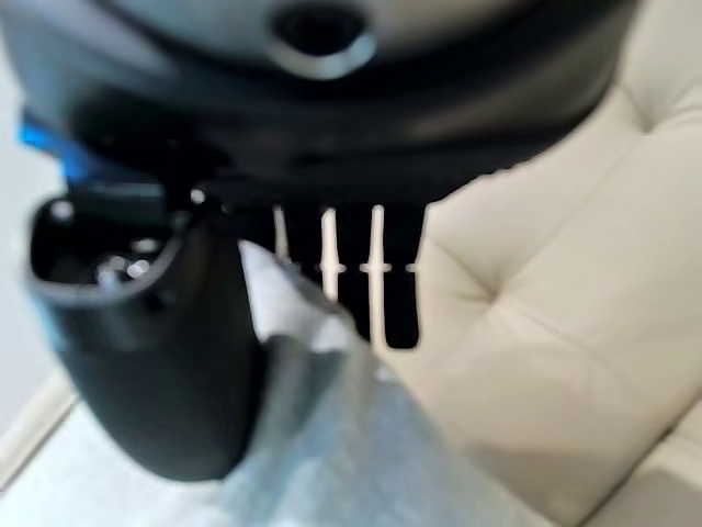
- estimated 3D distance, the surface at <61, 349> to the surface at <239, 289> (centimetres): 3
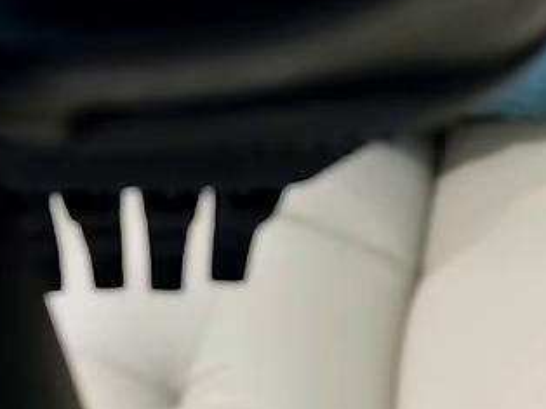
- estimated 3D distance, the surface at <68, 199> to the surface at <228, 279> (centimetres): 5
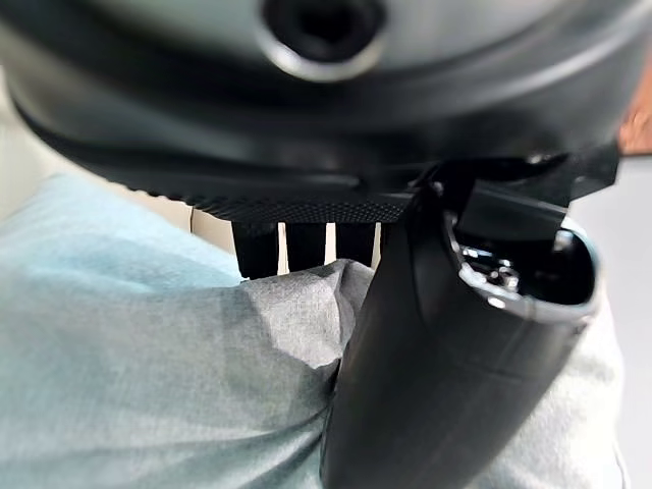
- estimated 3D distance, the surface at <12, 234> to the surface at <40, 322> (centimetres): 5
